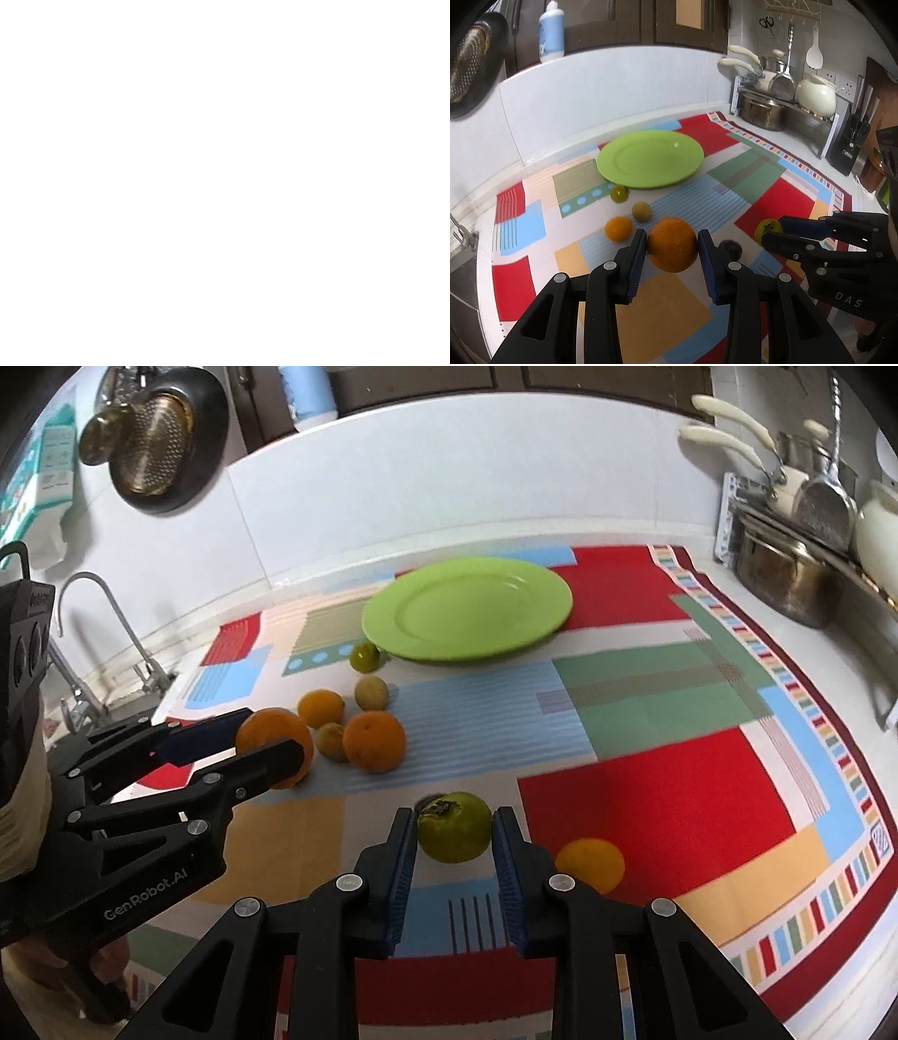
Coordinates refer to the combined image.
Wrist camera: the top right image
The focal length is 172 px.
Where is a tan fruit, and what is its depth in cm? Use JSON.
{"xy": [642, 211], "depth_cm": 22.8}
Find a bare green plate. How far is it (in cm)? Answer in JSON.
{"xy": [650, 159], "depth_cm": 35.1}
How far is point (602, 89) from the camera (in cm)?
32.1
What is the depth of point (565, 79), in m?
0.250
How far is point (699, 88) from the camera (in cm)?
48.5
